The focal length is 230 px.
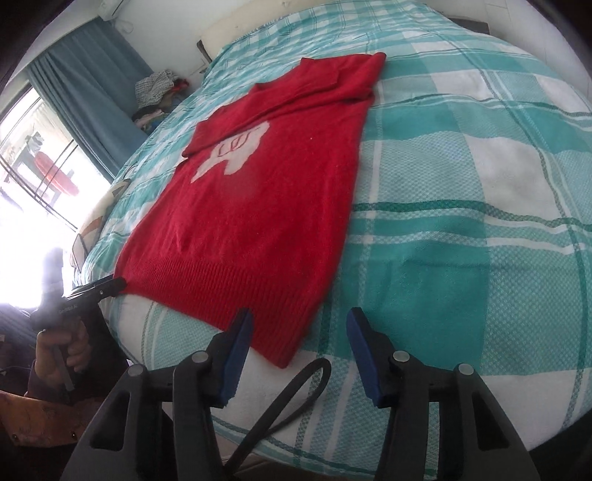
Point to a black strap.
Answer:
[296,392]

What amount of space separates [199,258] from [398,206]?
16.1 cm

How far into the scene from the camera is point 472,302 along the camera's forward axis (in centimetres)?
8.8

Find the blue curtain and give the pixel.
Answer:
(85,85)

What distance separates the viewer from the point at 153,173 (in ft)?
1.616

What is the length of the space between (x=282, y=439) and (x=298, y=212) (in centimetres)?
15.3

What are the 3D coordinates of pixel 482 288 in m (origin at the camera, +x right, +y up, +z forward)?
(0.094, -0.018, 0.088)

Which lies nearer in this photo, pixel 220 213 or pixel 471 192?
pixel 471 192

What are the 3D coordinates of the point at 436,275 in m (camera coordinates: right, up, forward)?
(0.071, -0.011, 0.103)

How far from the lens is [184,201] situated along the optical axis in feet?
0.838

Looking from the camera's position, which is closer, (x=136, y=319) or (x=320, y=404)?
(x=320, y=404)

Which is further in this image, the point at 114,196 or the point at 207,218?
the point at 114,196

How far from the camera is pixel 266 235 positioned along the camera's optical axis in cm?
16.2

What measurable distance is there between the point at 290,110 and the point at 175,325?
282 millimetres

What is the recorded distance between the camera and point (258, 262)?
0.508 ft

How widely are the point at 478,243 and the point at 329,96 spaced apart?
240mm

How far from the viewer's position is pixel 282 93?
29.7cm

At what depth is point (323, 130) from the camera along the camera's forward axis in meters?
0.198

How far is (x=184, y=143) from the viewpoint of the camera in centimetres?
47.0
